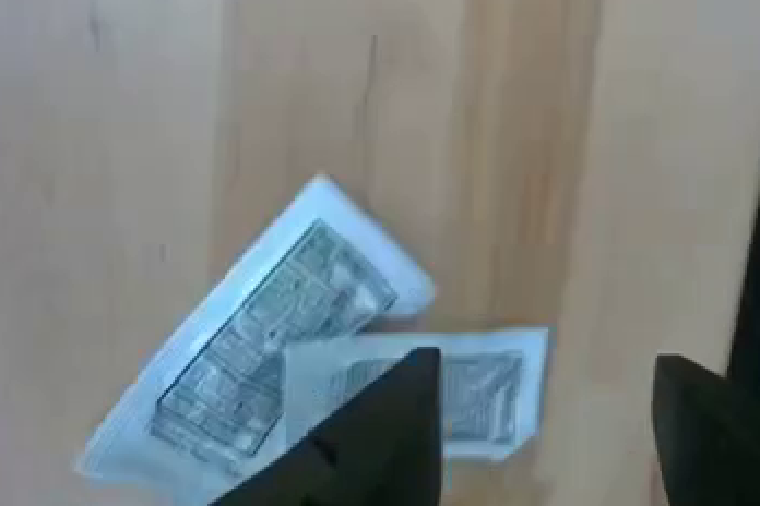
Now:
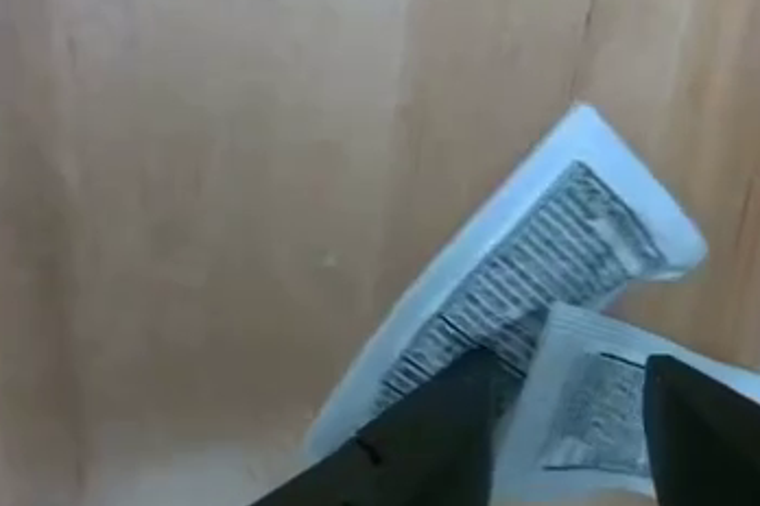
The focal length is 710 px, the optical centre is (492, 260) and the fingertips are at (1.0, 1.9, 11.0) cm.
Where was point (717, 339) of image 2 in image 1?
[512, 319]
